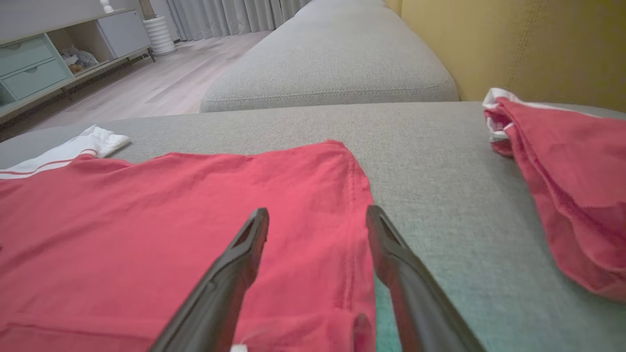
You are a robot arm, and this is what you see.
What's the 3D distance pixel (x=473, y=306) to the garment at (x=171, y=220)? No need to be exact.
Answer:
Looks like 19 centimetres.
Distance of the garment at (x=171, y=220) from the lens? No need to be exact.
Answer:
Roughly 17 centimetres from the viewpoint.
What distance separates pixel (x=98, y=68) from the camera? No need to be exact.
Answer:
Maybe 197 centimetres.
Estimate depth: pixel (x=299, y=28). No need to be exact.
Answer:
Close to 82 centimetres.
If you stretched a string from pixel (x=98, y=68) straight to pixel (x=543, y=169), how long would it be? No need to be exact.
Answer:
About 290 centimetres, straight-line.
Say the depth of pixel (x=543, y=169). No need to be exact.
Answer:
The depth is 13 centimetres.
Is the camera more than 11 centimetres away from pixel (x=146, y=183)?
Answer:
yes
